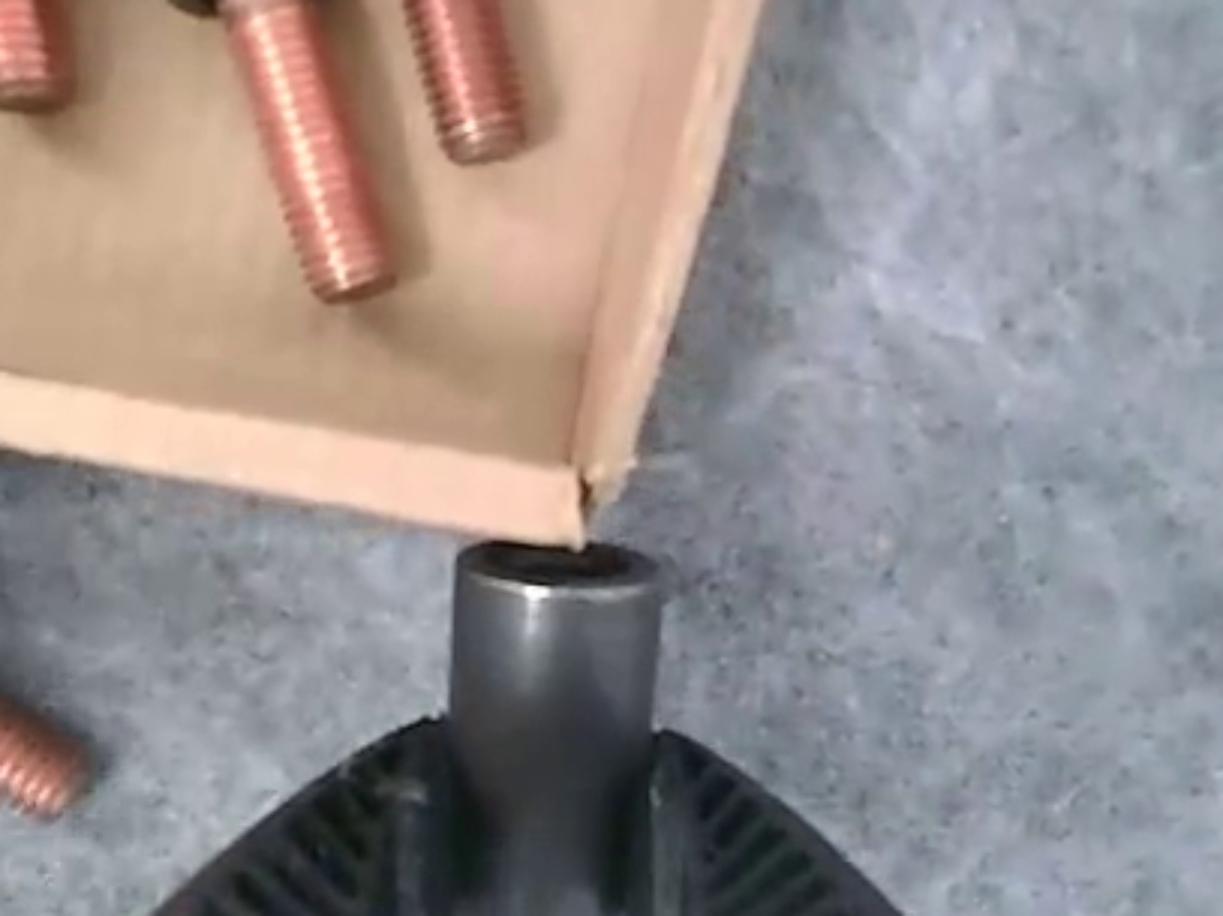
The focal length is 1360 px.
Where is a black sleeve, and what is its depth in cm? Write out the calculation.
Location: (551, 701)
Edges: (456, 748), (648, 760)
Size in the image = sqrt((648 - 456)^2 + (760 - 748)^2) = 192 px
True size: about 1.7 cm
Distance from the camera = focal length * true size / size in the image = 1360 * 1.7 / 192 = 12.0 cm
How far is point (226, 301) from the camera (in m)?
0.149
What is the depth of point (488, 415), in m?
0.151
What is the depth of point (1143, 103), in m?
0.156
